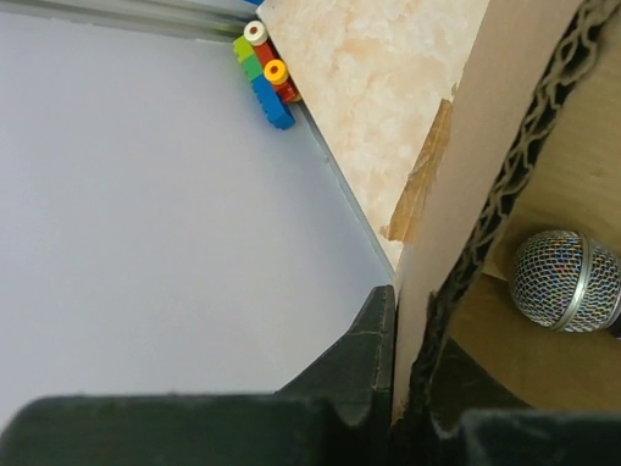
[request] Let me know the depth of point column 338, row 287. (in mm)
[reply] It's roughly 581 mm from the lens.
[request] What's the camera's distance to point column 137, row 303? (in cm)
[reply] About 46.3 cm from the camera.
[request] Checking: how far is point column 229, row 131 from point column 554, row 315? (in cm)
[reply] ~47.2 cm
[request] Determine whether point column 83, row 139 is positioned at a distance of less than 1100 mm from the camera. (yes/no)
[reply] yes
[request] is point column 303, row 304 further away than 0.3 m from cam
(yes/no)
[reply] yes
